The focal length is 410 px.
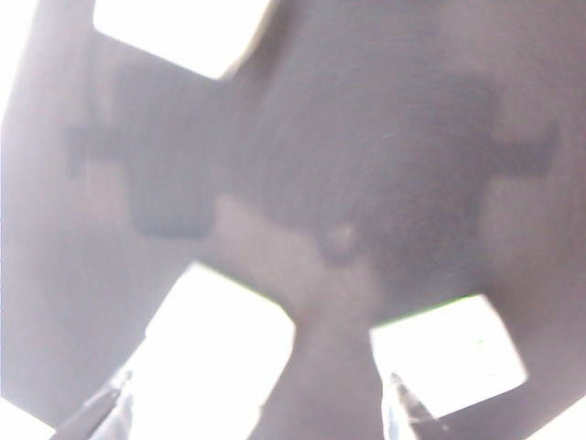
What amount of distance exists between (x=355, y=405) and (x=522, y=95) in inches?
5.91

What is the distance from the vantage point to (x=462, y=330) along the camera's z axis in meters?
0.159

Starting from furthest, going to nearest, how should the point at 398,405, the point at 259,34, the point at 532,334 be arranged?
1. the point at 532,334
2. the point at 259,34
3. the point at 398,405

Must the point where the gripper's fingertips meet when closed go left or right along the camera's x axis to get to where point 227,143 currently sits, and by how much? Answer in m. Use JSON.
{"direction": "left", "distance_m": 0.019}

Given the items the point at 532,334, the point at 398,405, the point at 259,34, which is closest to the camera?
the point at 398,405

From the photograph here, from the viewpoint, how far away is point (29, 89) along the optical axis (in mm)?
162

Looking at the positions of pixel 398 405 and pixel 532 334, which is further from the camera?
pixel 532 334

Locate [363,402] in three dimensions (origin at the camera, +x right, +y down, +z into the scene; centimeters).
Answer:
(3.0, 8.6, 19.7)

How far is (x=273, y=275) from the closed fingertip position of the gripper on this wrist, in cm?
8.5

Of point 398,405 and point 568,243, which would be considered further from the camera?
point 568,243

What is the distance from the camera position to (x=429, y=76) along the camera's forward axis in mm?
150

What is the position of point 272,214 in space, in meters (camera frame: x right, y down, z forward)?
(-0.012, -0.003, 0.170)

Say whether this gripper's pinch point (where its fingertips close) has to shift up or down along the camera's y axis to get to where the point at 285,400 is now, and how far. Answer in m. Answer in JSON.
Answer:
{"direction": "down", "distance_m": 0.047}

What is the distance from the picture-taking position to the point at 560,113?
15.1cm

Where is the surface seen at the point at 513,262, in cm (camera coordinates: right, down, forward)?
(8.7, 1.7, 17.0)

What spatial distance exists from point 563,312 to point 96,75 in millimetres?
211

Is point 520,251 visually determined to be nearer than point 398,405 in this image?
No

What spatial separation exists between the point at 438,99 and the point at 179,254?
121 mm

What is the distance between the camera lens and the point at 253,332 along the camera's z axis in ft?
0.552

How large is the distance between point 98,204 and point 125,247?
0.021 meters

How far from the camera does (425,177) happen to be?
161mm

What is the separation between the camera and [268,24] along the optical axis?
0.149 metres

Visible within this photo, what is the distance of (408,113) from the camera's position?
0.154 m

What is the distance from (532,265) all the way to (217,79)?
0.145 m

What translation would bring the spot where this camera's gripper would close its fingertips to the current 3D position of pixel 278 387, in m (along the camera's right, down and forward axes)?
(-0.001, 0.040, 0.101)

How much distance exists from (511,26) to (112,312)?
19.6 cm

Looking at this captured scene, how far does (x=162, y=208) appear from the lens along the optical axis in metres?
0.172
